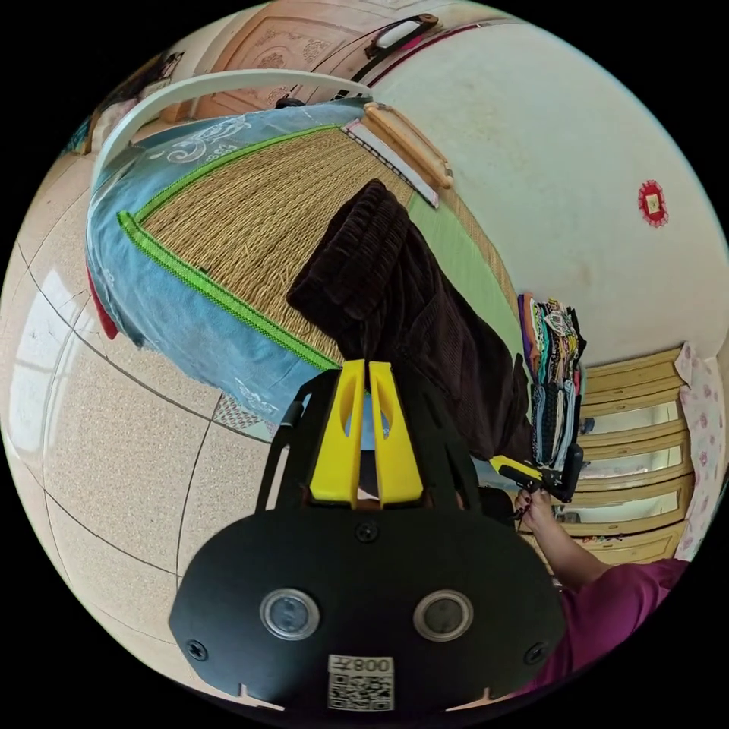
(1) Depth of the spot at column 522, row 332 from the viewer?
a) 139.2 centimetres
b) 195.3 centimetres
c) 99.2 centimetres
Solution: c
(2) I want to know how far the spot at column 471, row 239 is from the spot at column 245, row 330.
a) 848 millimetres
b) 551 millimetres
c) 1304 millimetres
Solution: a
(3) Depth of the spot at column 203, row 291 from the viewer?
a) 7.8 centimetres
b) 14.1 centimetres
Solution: b
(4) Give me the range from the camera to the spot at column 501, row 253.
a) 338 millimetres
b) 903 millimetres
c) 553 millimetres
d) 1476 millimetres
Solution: b
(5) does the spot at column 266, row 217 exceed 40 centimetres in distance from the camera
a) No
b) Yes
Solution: a
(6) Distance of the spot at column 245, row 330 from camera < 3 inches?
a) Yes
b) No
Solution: b
